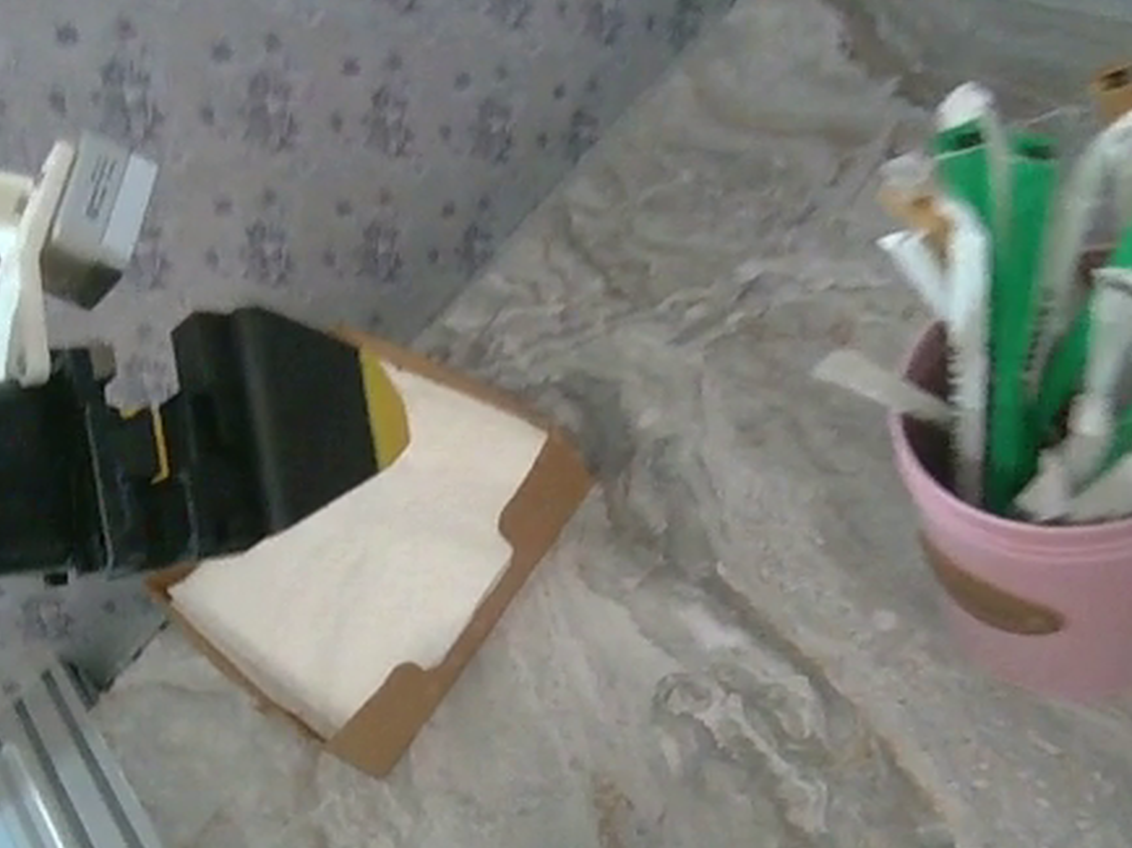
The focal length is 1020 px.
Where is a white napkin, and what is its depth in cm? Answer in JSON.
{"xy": [376, 580], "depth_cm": 59.2}
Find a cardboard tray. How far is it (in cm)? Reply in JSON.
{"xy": [376, 737], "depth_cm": 53.9}
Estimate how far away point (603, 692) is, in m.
0.52
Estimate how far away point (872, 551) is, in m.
0.48
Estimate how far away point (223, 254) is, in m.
0.64
